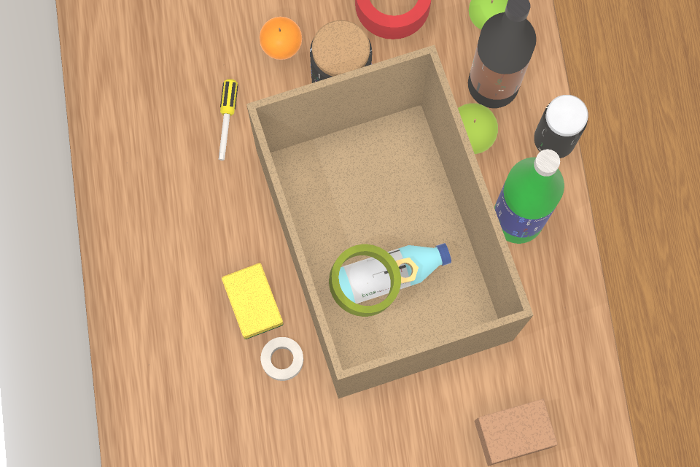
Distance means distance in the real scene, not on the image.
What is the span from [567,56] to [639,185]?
0.31 metres

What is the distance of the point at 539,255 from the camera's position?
2.00m

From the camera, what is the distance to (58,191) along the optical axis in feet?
6.17

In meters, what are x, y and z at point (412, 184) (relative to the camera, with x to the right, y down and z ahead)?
(0.090, -0.071, 2.017)

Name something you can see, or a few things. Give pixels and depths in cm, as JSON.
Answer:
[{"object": "jar", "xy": [561, 125], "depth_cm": 191.2}, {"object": "screwdriver", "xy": [227, 111], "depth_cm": 202.2}]

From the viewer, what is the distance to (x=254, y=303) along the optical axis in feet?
6.40

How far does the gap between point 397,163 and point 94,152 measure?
441mm

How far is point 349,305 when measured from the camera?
186.7cm

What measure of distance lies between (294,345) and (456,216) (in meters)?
0.30

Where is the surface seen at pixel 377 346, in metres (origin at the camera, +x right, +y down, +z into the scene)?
(0.039, 0.160, 1.964)

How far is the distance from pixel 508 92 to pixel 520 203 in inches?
9.20

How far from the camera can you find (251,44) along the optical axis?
206.6 centimetres

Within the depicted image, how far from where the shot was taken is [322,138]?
2031 millimetres

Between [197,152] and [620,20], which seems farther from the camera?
[620,20]

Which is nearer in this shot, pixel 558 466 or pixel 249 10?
pixel 558 466

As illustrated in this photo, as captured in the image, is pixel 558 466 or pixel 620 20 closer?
pixel 558 466

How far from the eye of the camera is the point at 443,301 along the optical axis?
197.9 centimetres

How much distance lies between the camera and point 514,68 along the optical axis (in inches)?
74.11
